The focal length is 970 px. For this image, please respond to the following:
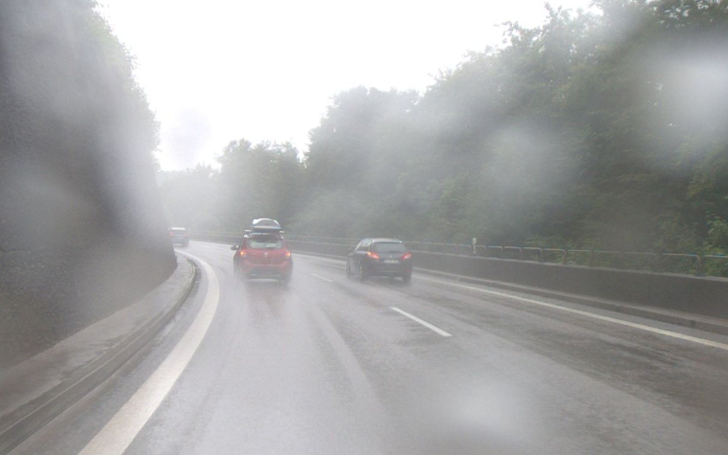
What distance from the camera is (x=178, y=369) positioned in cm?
1103

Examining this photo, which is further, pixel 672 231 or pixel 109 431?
pixel 672 231

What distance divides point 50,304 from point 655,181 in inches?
1509

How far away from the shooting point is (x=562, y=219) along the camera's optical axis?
53627 mm

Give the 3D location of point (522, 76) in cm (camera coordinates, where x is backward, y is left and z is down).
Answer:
(-6178, -998, -909)

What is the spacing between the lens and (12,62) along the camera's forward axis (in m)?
13.3

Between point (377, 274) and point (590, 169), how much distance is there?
19852 millimetres

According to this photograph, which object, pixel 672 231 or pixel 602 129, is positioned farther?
pixel 602 129

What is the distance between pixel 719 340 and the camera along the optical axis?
49.9 ft

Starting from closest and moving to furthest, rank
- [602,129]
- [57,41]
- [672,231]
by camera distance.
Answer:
[57,41] < [672,231] < [602,129]

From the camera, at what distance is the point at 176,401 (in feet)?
29.3

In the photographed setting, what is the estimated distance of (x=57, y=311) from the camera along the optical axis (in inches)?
472

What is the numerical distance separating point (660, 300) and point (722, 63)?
17042 mm

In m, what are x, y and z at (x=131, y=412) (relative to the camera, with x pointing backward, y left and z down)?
(-8.29, 1.99, 1.51)

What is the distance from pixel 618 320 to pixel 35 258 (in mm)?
11713

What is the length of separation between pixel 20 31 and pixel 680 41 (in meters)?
36.8

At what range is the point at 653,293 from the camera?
70.9 feet

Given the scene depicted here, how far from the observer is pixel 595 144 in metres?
47.9

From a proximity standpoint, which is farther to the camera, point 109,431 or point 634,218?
point 634,218

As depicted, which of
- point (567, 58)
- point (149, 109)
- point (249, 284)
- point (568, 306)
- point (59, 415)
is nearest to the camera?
point (59, 415)

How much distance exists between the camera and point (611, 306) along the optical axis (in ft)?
71.0

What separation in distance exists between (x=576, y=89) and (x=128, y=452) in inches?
1817

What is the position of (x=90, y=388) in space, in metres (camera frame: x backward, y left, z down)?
(-9.24, 2.62, 1.47)
